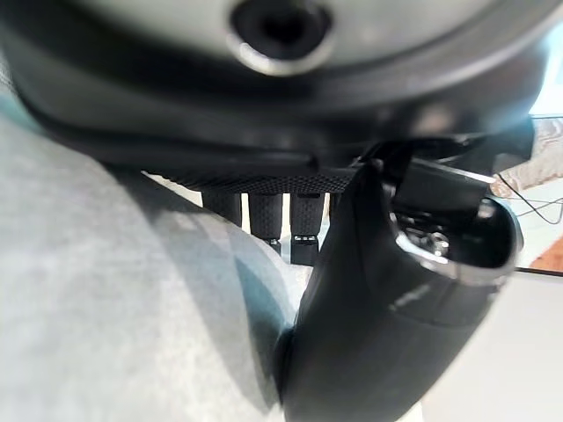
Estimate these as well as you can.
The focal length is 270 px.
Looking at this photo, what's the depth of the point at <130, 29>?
4.1 cm
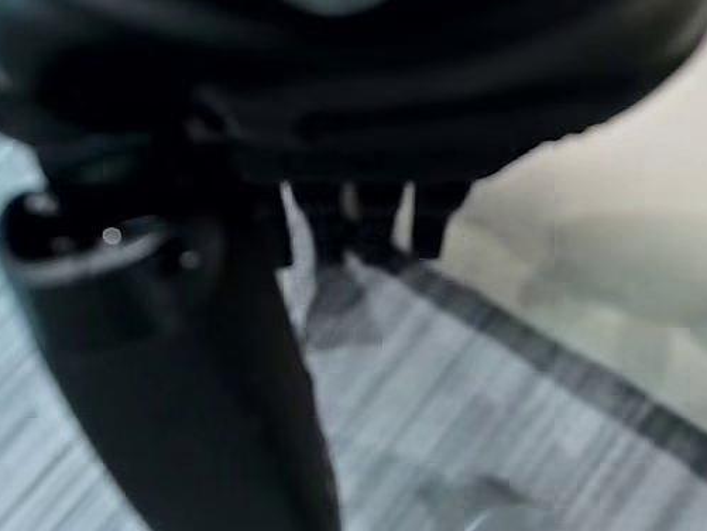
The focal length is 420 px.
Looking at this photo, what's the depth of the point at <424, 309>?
67.8 cm
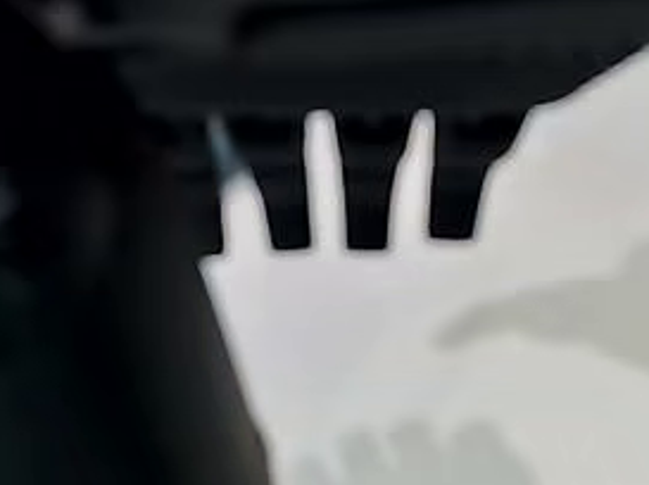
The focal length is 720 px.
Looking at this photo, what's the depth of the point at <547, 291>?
29.8 cm
